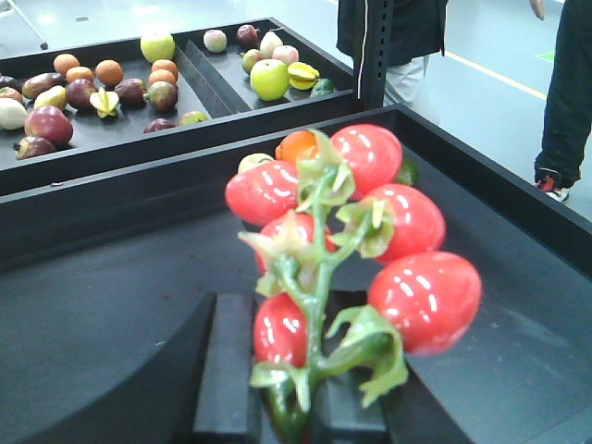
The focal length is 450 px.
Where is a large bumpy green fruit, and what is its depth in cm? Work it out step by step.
Pixel: (270, 78)
Opposite edges: (270, 59), (270, 100)
Apparent span = 100 - 59 = 41 px
True span ~ 10.7 cm
Depth = focal length * true span / apparent span = 450 * 10.7 / 41 = 117.4 cm
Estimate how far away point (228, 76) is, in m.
1.420
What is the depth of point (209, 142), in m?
1.030
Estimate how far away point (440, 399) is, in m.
0.553
